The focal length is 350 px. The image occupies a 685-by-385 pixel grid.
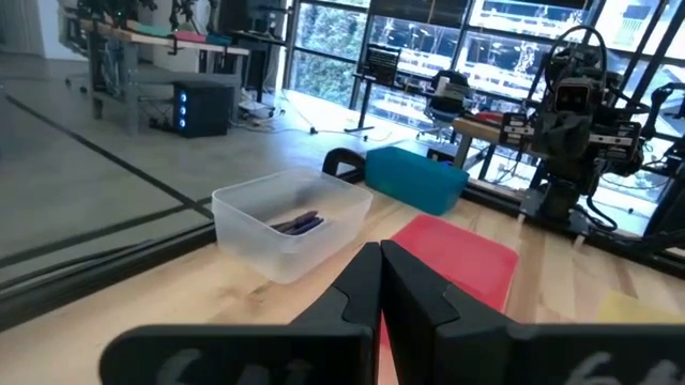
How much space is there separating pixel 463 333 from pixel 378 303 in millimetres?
20

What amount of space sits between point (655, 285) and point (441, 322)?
708mm

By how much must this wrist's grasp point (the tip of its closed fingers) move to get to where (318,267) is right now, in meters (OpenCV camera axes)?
(-0.043, 0.067, 0.307)

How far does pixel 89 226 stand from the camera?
68.73 inches

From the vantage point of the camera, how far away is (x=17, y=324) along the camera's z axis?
0.265m

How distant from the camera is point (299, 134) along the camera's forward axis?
4.117 metres

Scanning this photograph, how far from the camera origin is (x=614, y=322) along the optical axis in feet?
1.250

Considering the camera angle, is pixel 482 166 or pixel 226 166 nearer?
pixel 226 166

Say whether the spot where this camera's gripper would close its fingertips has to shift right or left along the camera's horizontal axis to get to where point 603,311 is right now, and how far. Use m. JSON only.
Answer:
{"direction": "right", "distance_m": 0.281}

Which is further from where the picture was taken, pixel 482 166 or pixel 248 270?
pixel 482 166

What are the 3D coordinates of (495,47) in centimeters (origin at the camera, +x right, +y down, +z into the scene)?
(159.8, -159.2, 369.3)

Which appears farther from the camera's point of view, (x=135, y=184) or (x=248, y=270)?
(x=135, y=184)

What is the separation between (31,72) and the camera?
4.081 metres

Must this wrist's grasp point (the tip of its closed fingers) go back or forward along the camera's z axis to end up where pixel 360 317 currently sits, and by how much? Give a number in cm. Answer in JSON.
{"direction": "back", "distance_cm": 4.9}

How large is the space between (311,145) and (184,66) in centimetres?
156.4

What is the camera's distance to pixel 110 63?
3.126 meters

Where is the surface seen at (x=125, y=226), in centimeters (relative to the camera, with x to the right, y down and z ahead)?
(-115.4, 15.9, 180.3)

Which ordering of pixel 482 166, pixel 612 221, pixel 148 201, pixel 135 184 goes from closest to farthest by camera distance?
pixel 612 221
pixel 148 201
pixel 135 184
pixel 482 166

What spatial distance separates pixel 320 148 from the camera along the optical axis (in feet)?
12.355

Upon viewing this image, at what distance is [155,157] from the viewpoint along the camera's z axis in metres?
2.694

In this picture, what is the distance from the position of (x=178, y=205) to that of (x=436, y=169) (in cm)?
181.3

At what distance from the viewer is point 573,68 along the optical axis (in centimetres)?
57.0

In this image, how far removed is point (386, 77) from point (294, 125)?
1225 mm

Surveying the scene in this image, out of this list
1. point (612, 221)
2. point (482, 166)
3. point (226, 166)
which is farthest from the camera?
point (482, 166)

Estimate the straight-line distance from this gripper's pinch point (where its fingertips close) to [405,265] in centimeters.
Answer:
2.5

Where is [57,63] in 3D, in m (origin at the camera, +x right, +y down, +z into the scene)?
(-3.842, -1.761, 4.562)

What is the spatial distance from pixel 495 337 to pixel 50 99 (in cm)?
464.8
